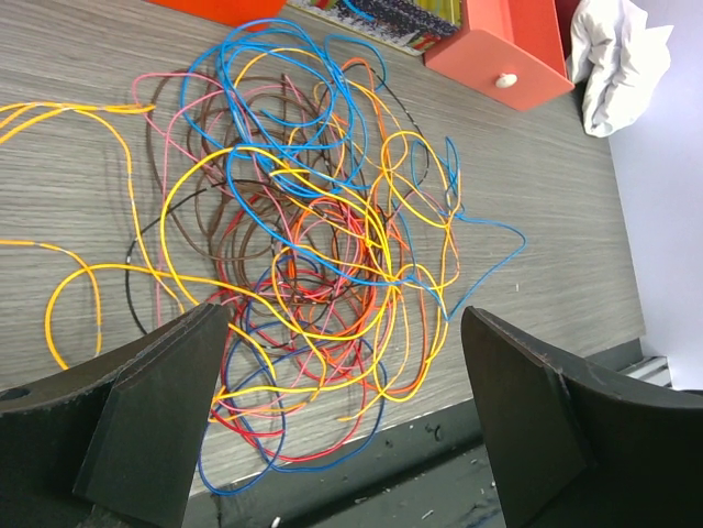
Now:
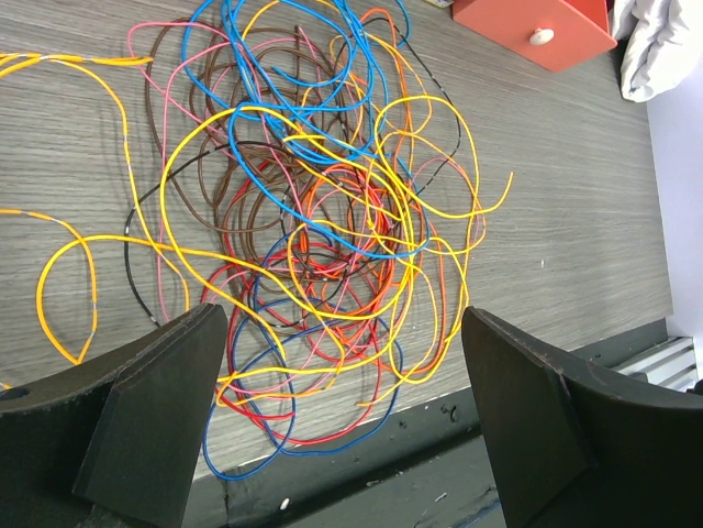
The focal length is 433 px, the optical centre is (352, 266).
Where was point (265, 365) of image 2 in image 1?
[256, 385]
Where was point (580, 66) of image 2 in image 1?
[545, 105]
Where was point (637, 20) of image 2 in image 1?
[593, 65]
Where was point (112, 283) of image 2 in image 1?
[114, 308]
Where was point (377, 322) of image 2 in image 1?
[361, 344]
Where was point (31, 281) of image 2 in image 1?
[40, 306]
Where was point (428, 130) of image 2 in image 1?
[406, 165]
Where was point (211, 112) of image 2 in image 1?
[206, 152]
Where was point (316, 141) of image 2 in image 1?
[302, 175]
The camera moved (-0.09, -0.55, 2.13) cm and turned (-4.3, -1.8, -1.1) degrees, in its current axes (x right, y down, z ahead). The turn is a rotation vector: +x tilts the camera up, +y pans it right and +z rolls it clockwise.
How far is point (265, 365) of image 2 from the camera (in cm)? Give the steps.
Match in image 1: (256, 385)
Lens distortion: small
Without the rotation = (256, 385) rotated by (4.3, 1.8, 1.1) degrees = (270, 348)
Disparity in y = 348 - 365 = -17 px
Pixels from centre = 348 - 266 = 82 px
Depth = (focal length · move down - pixels from centre · move ahead) / disparity = (433 · (-0.55) - 82 · 2.13) / (-17) = (-238.15 - 174.66) / (-17) = -412.81 / (-17) = 24.3 cm
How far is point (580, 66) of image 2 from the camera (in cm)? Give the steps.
Match in image 1: (545, 105)
Lens distortion: small
Without the rotation = (545, 105) rotated by (4.3, 1.8, 1.1) degrees = (572, 68)
Disparity in x = 572 - 580 = -8 px, too small to triangulate
Depth by eye ≈ 53.7 cm
